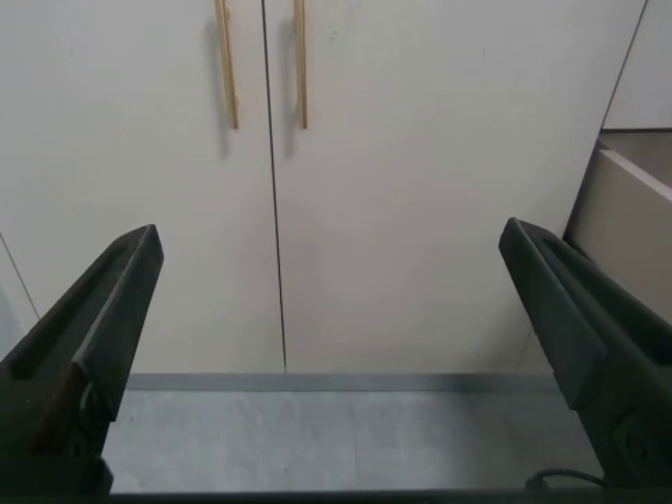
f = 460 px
The cabinet doors at (415, 167) have a depth from the camera of 58.6 cm.
A straight line from the cabinet doors at (415, 167) to the spot at pixel (454, 402) would be 50.2 cm long.
The depth of the spot at pixel (454, 402) is 87.7 cm.
Measured from the camera, the farther of the spot at pixel (552, 213) and the spot at pixel (643, 276) is the spot at pixel (552, 213).
Along the camera's viewing axis, the spot at pixel (258, 447) is 78.0 cm out.
As far as I can tell, the spot at pixel (444, 465) is 77.2 cm from the camera.
The spot at pixel (105, 223) appears at a camera distance of 60.3 cm.
